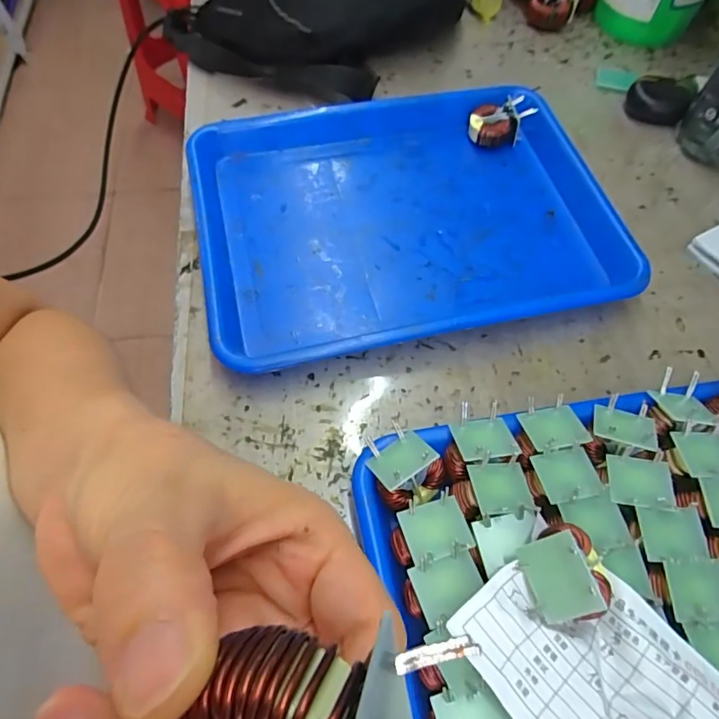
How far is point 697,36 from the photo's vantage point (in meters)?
0.552

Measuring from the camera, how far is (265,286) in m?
0.388

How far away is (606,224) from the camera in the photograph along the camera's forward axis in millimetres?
391

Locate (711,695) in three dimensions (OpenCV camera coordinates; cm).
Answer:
(15.8, 15.1, 22.1)

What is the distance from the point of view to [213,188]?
1.438 ft

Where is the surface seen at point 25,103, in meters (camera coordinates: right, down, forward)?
(-1.207, -0.923, 1.773)

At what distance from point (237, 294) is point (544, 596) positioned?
0.934 ft

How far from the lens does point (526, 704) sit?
219mm

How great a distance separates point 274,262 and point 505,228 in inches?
7.83

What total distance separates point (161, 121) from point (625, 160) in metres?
1.615

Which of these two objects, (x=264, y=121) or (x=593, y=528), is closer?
(x=593, y=528)

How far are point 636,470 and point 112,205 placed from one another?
5.017 feet

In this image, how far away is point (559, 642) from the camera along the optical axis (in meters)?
0.232

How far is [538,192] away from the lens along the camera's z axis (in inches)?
17.42

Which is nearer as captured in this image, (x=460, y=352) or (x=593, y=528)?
(x=593, y=528)

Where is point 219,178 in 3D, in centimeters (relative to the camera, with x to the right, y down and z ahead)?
(-12.6, -16.3, 44.2)

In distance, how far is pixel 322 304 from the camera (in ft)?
1.256

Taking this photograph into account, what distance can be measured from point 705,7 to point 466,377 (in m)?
0.535

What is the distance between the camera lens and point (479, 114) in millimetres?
457

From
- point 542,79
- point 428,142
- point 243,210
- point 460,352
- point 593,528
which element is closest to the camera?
point 593,528

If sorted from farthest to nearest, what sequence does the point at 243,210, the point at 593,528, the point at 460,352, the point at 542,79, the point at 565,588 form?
the point at 542,79
the point at 243,210
the point at 460,352
the point at 593,528
the point at 565,588

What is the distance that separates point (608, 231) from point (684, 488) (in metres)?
0.202

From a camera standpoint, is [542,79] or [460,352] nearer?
[460,352]
